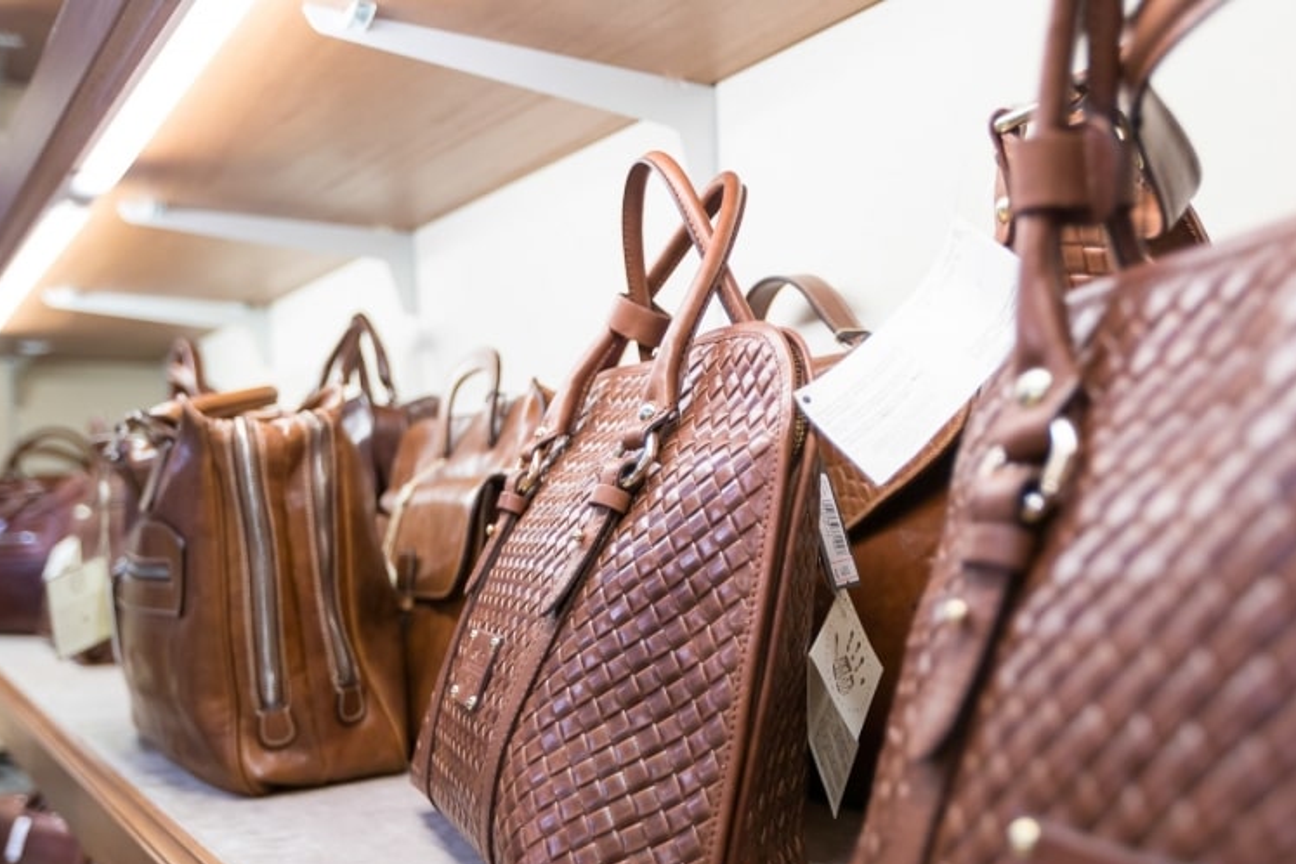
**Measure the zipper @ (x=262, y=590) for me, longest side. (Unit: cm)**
about 22 centimetres

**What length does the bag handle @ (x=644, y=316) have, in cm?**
about 19 centimetres

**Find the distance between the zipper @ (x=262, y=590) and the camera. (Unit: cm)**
about 107 centimetres

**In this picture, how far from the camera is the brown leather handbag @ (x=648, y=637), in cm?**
about 74 centimetres

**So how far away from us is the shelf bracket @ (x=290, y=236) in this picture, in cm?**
about 161 centimetres

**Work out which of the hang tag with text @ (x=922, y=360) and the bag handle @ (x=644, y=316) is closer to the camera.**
the hang tag with text

